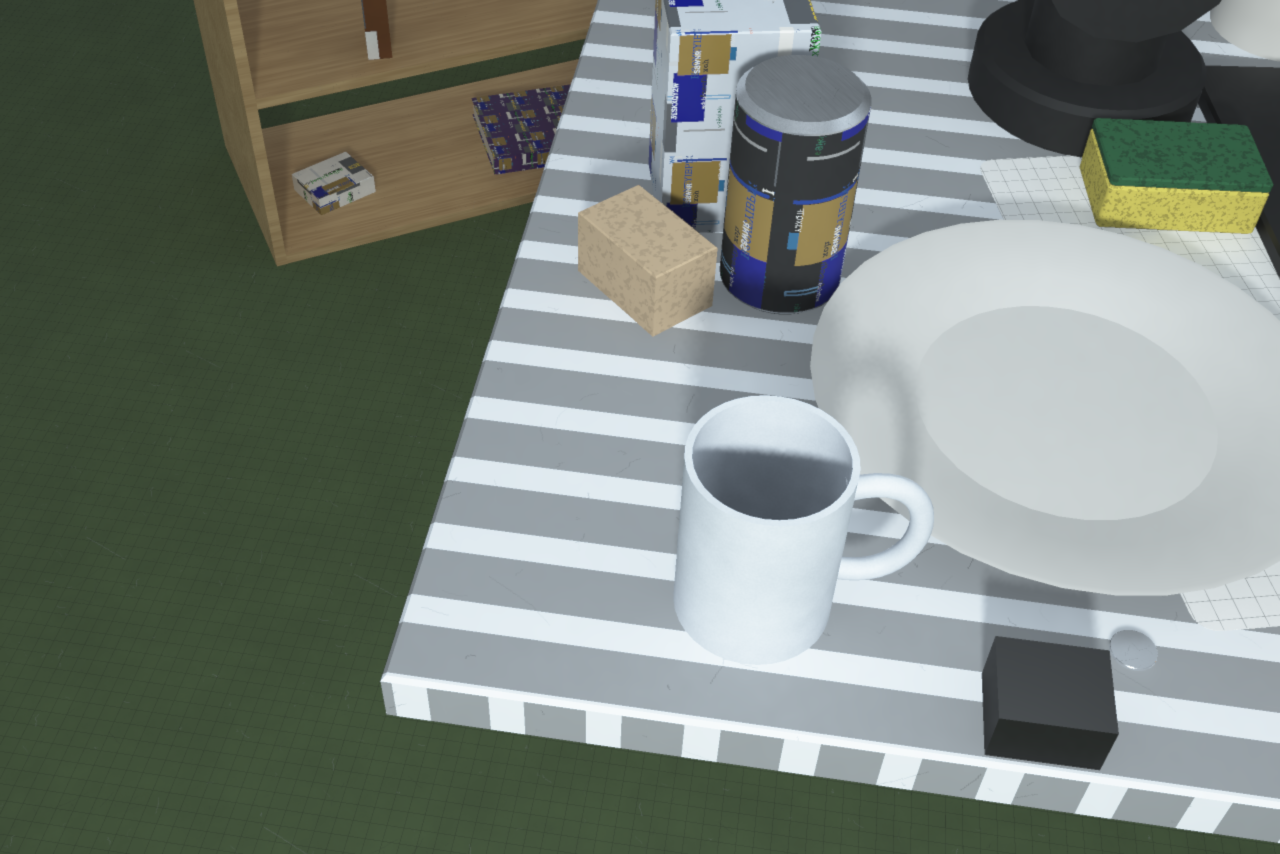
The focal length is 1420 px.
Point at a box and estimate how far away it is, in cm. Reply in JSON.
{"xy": [646, 259], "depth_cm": 72.4}
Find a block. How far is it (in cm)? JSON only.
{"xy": [1048, 703], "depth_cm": 56.5}
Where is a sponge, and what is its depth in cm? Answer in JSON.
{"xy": [1174, 176], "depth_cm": 79.5}
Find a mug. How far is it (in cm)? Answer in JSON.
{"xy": [775, 565], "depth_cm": 55.7}
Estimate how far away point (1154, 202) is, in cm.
80.3
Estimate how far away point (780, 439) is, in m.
0.600
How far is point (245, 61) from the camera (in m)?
1.599
